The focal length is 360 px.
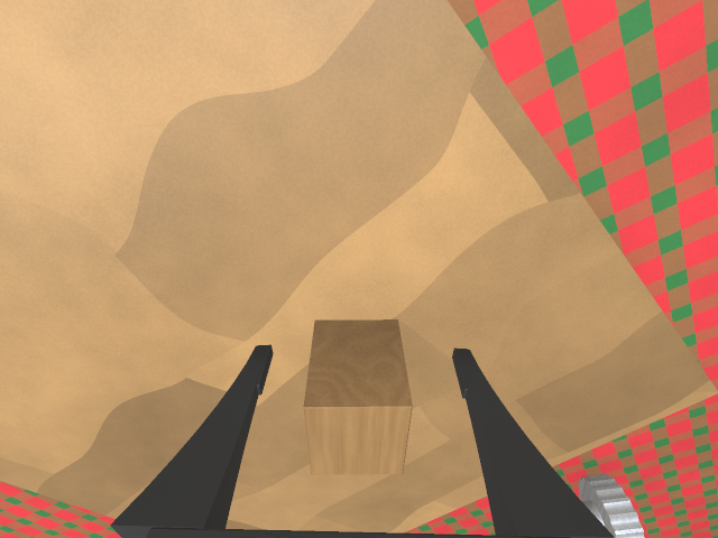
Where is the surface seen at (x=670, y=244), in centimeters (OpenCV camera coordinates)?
(11.1, -0.9, 12.9)

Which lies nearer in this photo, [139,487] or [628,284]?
[628,284]

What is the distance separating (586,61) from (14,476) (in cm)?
32.3

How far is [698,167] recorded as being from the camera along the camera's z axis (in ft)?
0.373

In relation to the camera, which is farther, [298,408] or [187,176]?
[298,408]

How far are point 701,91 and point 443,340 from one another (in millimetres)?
112

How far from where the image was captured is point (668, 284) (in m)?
0.138

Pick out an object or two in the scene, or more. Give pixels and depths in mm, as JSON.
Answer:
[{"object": "block", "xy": [357, 398], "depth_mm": 112}, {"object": "bolt", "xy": [610, 506], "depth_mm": 186}]

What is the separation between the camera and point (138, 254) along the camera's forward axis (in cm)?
12.6

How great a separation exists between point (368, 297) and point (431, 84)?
7.5 cm

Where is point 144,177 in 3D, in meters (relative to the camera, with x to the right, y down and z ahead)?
(-0.067, -0.028, 0.112)

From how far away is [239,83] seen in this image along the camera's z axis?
9.8 cm

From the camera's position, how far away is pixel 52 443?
0.184 meters

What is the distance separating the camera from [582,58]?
0.097 metres

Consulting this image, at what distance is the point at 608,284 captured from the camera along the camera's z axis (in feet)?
0.449

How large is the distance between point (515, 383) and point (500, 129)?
4.57 inches

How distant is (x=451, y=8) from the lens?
3.55 inches

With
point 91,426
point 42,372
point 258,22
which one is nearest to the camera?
point 258,22
